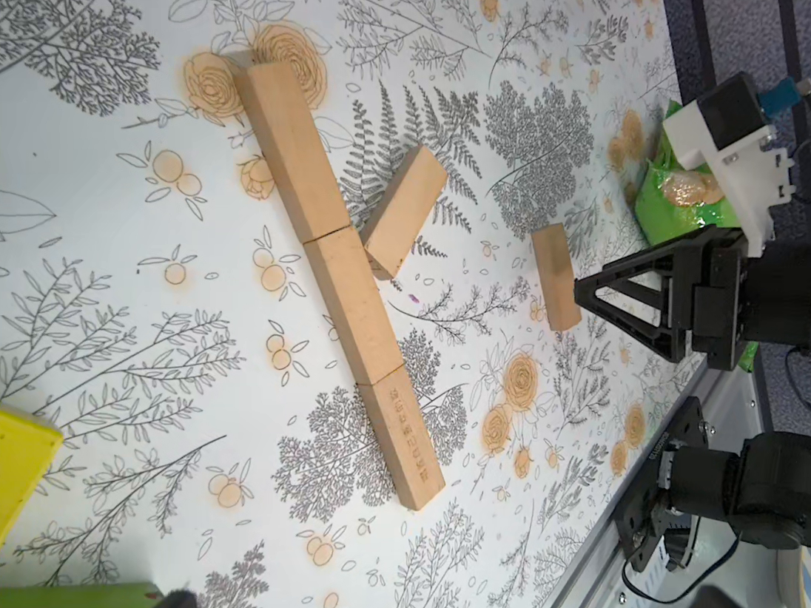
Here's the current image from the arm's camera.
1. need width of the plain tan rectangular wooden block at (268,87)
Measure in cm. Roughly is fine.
3 centimetres.
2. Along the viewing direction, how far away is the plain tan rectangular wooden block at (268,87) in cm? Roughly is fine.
22 centimetres.
